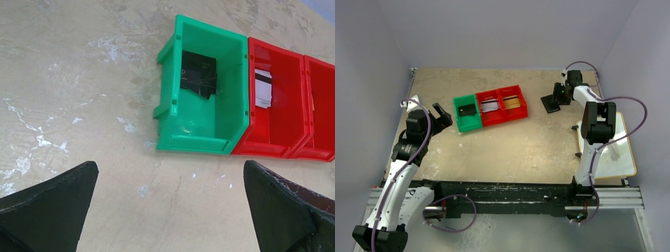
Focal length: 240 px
distance the black card at x=198, y=74 and the silver card at x=263, y=89
Answer in inches. Number only.

5.3

distance the spot at x=77, y=237 and the green bin at x=192, y=138
Answer in inches. Number only.

9.2

distance the spot at x=133, y=100 and the spot at x=226, y=196
Answer in inches. Number only.

8.5

distance the spot at x=184, y=96 and the spot at x=212, y=158
Answer in inches. Number only.

4.4

distance the spot at x=138, y=138 and the spot at x=301, y=238
Answer in inches. Number only.

11.6

